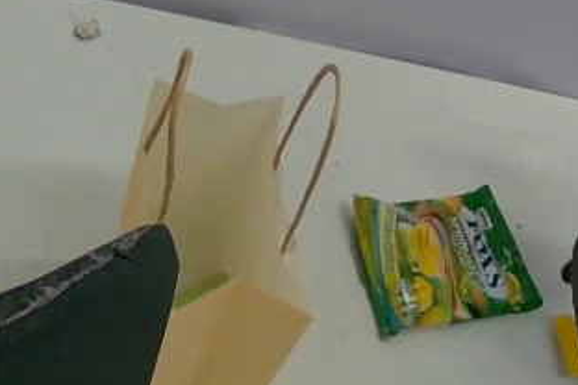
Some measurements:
### How wide do my fingers need to spread to hold the packet seen at [439, 258]? No need to be exact.
Roughly 118 mm

### Find the depth of the paper bag. No need to be exact.
Roughly 446 mm

### How far does the packet seen at [439, 258] lie from the point of view of this shot? No need to be exact.
Roughly 655 mm

